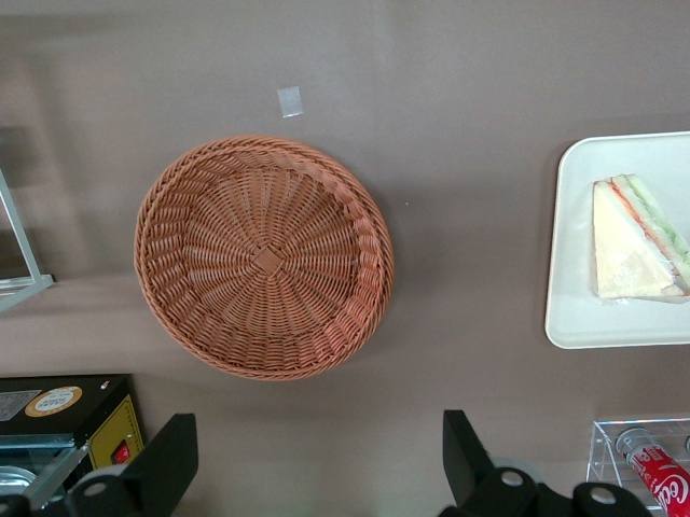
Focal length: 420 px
The spot at (644, 234) and the spot at (143, 166) differ in depth, and the closer of them is the spot at (644, 234).
Looking at the spot at (180, 69) and the spot at (106, 312), what sits nearer the lens is the spot at (180, 69).
In camera coordinates, the spot at (327, 379) has a depth of 23.0 inches.
The spot at (79, 114) lies at roughly 19.1 inches from the camera.
Seen from the camera, the spot at (184, 383) lies at a depth of 23.5 inches.
